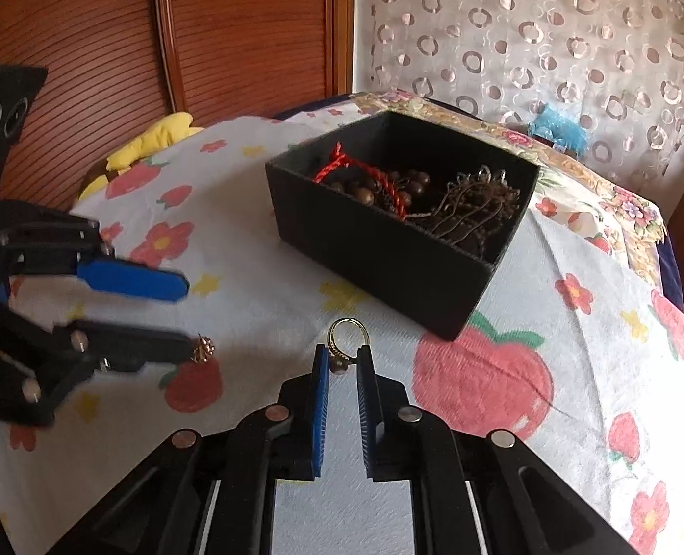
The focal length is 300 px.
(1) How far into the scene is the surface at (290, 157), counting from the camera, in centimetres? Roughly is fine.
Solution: 16
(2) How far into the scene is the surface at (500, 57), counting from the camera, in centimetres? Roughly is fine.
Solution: 125
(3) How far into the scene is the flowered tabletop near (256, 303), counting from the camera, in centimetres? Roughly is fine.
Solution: 16
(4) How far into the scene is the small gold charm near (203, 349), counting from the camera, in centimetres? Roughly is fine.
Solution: 14
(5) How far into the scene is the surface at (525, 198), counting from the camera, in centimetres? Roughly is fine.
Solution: 14
